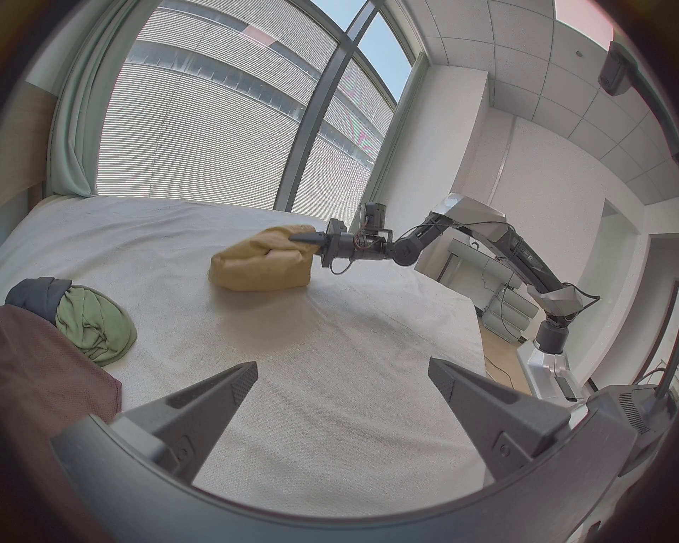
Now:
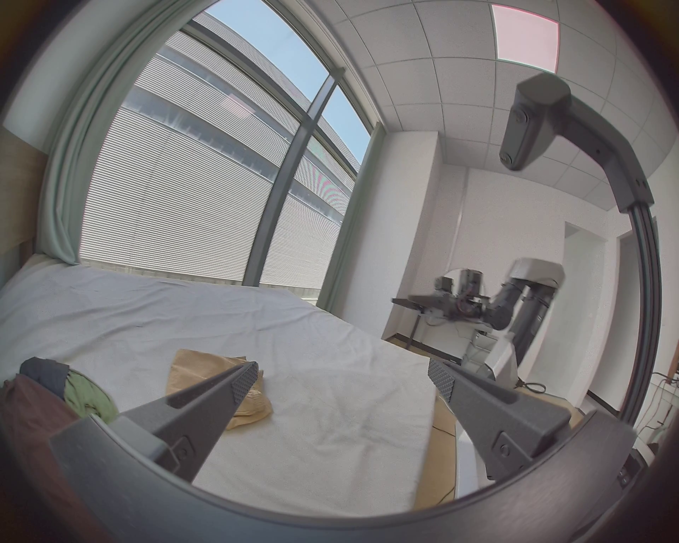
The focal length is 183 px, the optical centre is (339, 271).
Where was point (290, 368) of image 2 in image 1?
[345, 280]
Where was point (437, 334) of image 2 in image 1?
[463, 280]
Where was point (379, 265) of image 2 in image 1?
[416, 202]
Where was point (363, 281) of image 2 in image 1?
[396, 218]
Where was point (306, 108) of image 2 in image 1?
[344, 28]
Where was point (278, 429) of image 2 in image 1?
[349, 340]
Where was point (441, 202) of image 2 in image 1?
[484, 146]
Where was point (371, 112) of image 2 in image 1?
[414, 41]
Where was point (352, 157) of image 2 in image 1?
[392, 85]
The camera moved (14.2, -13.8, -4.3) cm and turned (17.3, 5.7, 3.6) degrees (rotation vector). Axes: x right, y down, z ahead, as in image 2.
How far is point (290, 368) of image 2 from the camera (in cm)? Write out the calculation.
Same point in image 1: (345, 280)
Lens distortion: too large to triangulate
Depth ≈ 58.7 cm
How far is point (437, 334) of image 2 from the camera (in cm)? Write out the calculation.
Same point in image 1: (463, 280)
Lens distortion: too large to triangulate
Depth ≈ 230.8 cm
